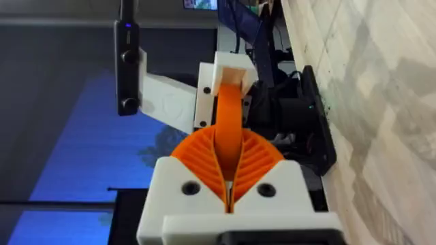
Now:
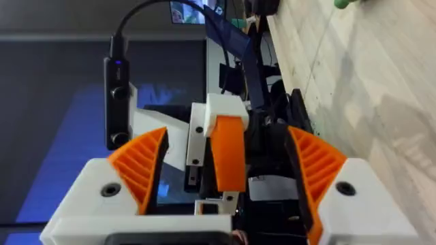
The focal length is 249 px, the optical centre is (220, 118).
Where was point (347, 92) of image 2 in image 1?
[361, 60]
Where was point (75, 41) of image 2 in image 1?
[87, 26]
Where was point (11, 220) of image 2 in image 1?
[24, 199]
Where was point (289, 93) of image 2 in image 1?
[301, 71]
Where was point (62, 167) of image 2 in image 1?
[73, 150]
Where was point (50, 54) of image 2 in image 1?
[63, 39]
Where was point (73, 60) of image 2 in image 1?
[85, 46]
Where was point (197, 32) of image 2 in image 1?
[208, 20]
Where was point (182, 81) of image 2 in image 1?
[192, 69]
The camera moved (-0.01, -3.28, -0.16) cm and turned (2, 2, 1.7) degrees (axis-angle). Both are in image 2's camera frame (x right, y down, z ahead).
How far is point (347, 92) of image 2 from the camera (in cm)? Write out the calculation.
Same point in image 1: (361, 60)
Lens distortion: small
With the camera's turn undone = (361, 60) rotated by (-2, -2, -1.7) degrees = (347, 66)
Disparity in y = 66 - 92 = -26 px
Pixels from centre = 66 - 118 = -52 px
Depth = (focal length * move down - pixels from centre * move ahead) / disparity = (249 * (-3.28) - (-52) * (-0.16)) / (-26) = (-816.72 - 8.32) / (-26) = -825.04 / (-26) = 31.7 cm
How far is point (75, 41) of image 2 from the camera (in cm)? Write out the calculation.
Same point in image 1: (87, 26)
Lens distortion: small
With the camera's turn undone = (87, 26) rotated by (-2, -2, -1.7) degrees = (75, 38)
Disparity in y = 38 - 41 = -3 px, too small to triangulate
Depth: about 325.5 cm
